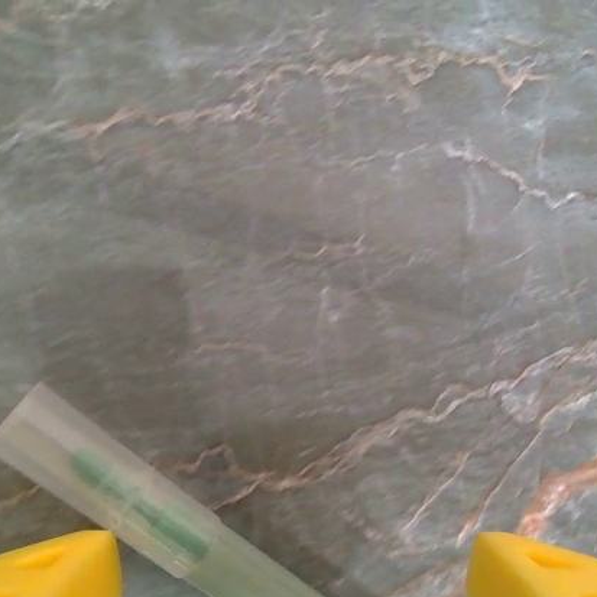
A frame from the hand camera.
Operator: you're the gripper. is the green pen less than 10 centimetres from your fingertips? Write 1 for yes and 0 for no.
Robot: 1
